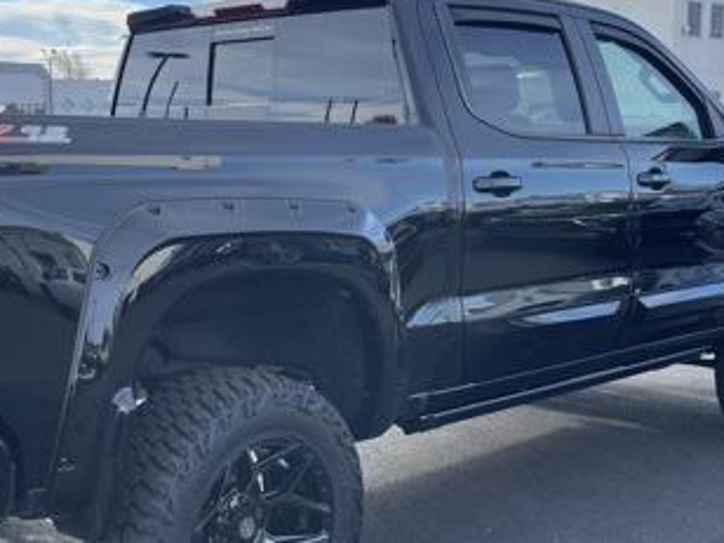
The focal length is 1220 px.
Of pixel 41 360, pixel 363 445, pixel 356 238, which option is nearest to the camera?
pixel 41 360

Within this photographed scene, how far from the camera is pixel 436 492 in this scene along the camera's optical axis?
5465mm

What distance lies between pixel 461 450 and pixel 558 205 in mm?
1909

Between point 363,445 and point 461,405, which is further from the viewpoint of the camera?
point 363,445

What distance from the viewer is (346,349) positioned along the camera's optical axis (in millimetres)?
4078

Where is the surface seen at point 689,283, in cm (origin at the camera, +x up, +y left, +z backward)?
(-5, -142, -545)

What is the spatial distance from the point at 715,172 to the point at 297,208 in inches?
105

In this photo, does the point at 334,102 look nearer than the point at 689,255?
Yes

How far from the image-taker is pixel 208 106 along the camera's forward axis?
4.85 m

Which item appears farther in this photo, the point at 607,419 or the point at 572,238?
the point at 607,419

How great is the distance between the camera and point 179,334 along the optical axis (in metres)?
3.81

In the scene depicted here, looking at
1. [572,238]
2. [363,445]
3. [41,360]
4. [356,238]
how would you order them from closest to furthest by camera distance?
[41,360] < [356,238] < [572,238] < [363,445]

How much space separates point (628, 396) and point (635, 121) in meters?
2.69

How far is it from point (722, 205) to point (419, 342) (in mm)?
2130

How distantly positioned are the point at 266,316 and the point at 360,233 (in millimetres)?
454

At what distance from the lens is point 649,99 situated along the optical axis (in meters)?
5.39

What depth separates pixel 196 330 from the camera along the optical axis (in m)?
3.87

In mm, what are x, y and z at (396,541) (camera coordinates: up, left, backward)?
(-1070, -134, -4824)

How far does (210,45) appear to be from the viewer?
16.0 ft

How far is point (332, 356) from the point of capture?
4.12 metres

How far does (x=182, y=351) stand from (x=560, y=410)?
145 inches

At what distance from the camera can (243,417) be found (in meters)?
3.43

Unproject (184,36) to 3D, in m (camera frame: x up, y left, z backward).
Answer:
(0.97, 0.73, -4.99)
